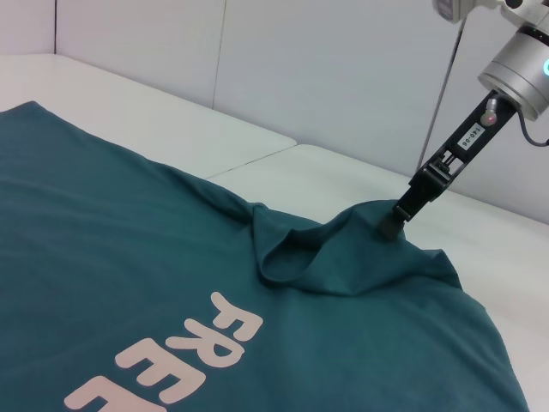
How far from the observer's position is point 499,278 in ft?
1.809

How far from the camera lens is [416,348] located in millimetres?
400

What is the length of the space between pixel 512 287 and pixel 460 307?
0.389 ft

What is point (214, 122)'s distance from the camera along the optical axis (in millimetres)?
885

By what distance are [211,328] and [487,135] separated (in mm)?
300

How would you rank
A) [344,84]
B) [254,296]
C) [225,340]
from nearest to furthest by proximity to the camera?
[225,340] → [254,296] → [344,84]

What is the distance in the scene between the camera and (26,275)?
39.4 cm

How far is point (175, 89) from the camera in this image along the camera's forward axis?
99.2cm

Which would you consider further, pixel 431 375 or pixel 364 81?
pixel 364 81

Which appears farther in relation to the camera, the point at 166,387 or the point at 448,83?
the point at 448,83

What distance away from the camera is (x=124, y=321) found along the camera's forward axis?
1.203 ft

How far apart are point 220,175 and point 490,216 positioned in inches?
14.66

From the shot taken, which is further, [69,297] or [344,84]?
[344,84]

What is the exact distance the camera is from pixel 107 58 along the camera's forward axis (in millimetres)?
1045

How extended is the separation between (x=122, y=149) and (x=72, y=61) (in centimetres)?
52.3

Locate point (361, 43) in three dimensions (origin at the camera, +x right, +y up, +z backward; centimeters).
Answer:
(13.9, 25.1, -79.5)

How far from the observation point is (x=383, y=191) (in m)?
0.730

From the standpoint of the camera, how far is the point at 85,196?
1.746 feet

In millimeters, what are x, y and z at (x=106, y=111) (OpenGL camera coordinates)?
(-252, 153, -818)

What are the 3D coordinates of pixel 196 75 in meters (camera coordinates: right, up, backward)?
(-0.132, 0.244, -0.959)

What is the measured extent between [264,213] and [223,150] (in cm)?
23.0

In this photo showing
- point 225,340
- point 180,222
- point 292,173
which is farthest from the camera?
point 292,173

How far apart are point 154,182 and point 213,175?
0.091 m
